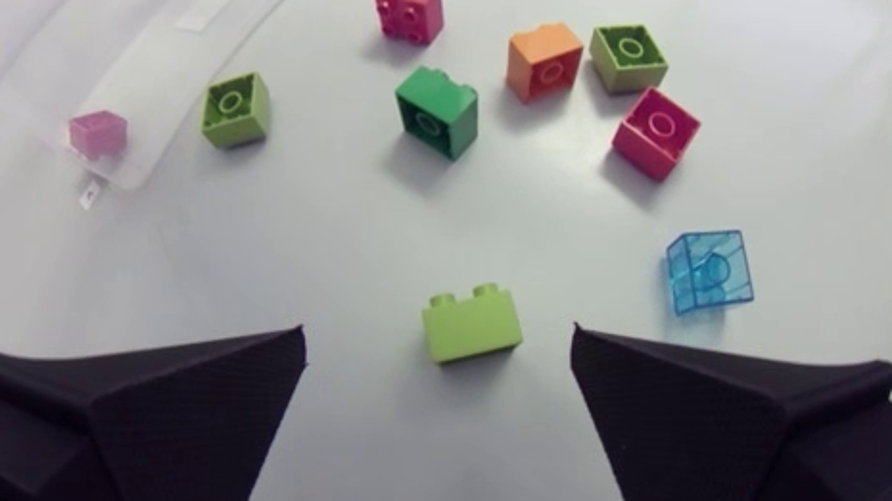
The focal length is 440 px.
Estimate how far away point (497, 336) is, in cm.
14.2
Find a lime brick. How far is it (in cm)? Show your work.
Position in the image: (472, 323)
Endpoints: (425, 333), (516, 311)
Apparent span = sqrt((516 - 425)**2 + (333 - 311)**2) = 94 px
Physical span ~ 3.2 cm
Depth = focal length * physical span / apparent span = 440 * 3.2 / 94 = 15.0 cm
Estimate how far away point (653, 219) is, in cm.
18.4
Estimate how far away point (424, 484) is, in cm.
15.2
